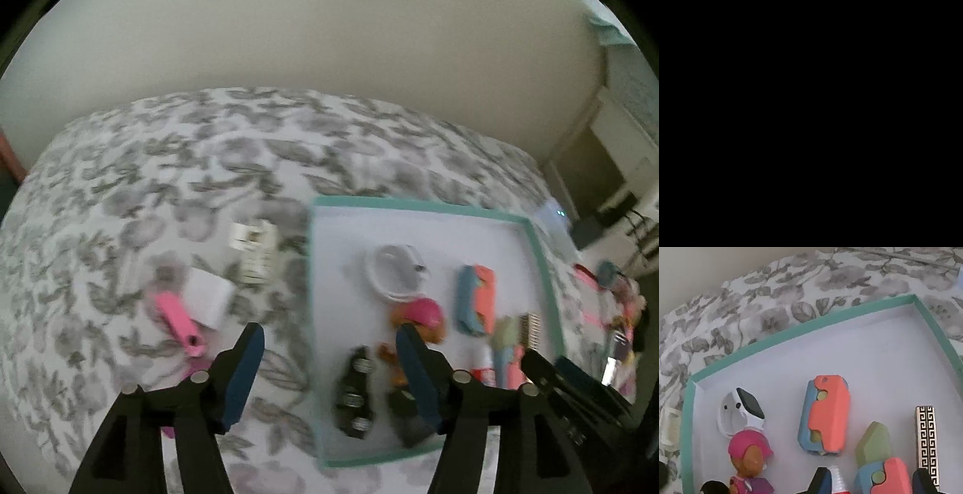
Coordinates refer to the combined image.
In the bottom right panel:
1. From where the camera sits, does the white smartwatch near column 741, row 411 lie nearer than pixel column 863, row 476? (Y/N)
N
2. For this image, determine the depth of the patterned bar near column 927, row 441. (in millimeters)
Looks like 153 millimeters.
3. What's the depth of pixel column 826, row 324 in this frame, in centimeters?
It's 25.7 centimeters away.
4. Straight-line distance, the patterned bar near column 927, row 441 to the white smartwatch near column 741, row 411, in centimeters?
Roughly 16.5 centimeters.
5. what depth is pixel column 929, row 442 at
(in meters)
I'd say 0.152 meters.
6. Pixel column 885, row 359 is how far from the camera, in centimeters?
22.9 centimeters or so.
